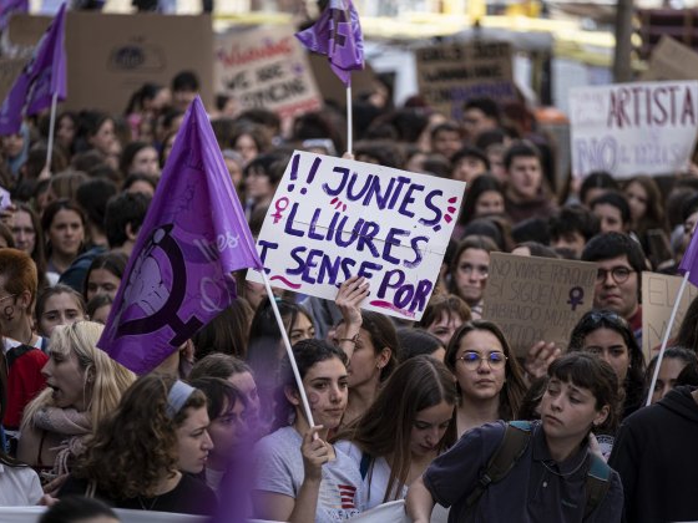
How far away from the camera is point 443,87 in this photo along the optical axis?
26413 millimetres

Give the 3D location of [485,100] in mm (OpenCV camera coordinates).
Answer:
(1277, -1510, 25121)

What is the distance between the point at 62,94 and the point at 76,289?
3.82 m

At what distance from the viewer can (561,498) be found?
317 inches

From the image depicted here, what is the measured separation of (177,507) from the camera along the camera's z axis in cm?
797

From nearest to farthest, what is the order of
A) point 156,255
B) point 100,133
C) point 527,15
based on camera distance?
1. point 156,255
2. point 100,133
3. point 527,15

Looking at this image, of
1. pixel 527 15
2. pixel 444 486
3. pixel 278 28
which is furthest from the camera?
pixel 527 15

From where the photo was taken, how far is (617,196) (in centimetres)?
1637

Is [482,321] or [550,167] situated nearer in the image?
[482,321]

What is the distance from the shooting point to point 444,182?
10927 mm

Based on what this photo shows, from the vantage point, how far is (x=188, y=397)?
26.7 ft

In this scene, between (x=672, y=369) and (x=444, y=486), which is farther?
(x=672, y=369)

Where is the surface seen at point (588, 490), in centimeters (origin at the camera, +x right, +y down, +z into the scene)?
(72, 69, 811)

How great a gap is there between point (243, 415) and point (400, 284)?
1995mm

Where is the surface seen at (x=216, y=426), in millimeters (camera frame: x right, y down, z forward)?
(-432, 538, 8746)

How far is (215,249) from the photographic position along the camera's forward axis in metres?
9.46

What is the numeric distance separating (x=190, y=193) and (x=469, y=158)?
10590 mm

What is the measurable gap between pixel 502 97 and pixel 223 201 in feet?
56.3

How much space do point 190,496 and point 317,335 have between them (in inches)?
167

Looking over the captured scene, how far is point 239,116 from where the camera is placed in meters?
23.2

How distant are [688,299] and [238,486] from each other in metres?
8.13

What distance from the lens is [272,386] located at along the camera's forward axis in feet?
30.7
